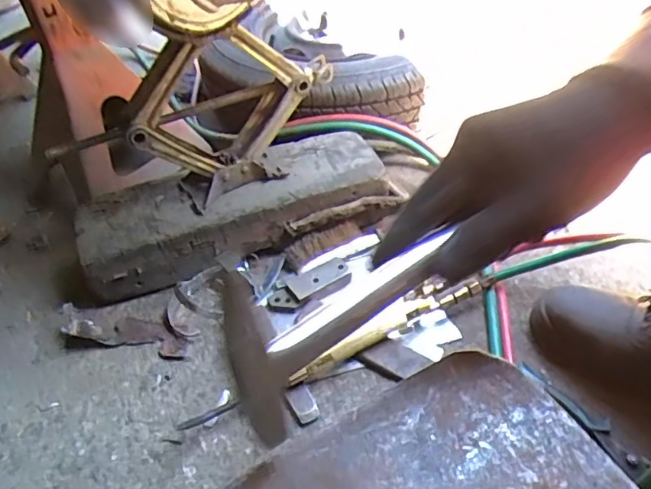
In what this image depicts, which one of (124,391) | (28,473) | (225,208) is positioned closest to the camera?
(28,473)

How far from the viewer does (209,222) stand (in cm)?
71.5

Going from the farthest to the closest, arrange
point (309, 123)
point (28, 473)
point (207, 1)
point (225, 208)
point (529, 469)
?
point (309, 123) > point (225, 208) > point (28, 473) > point (207, 1) > point (529, 469)

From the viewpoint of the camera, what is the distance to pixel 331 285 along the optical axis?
28.74 inches

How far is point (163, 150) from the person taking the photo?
2.132 ft

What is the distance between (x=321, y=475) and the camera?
0.310 metres

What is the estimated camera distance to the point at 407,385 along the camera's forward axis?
1.136 feet

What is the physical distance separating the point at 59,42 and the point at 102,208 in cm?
25.6

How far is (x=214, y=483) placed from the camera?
571mm

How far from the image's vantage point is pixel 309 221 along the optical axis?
772 millimetres

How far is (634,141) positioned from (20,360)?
71.0cm

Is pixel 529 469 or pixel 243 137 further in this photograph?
pixel 243 137

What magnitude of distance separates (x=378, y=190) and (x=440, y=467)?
20.40 inches

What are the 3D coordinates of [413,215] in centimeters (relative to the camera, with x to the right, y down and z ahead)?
(5.1, -1.7, 31.8)

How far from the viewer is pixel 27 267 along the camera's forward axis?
2.651ft

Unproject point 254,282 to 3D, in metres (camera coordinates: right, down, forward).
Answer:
(-0.099, 0.052, 0.761)

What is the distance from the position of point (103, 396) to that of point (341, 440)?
1.397 feet

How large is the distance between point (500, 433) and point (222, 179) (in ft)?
1.680

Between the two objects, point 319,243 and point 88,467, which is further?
point 319,243

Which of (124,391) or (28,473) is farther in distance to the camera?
(124,391)

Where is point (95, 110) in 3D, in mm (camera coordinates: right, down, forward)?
(-344, -201, 825)

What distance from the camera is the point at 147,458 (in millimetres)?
594

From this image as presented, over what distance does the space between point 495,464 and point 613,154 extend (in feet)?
0.603
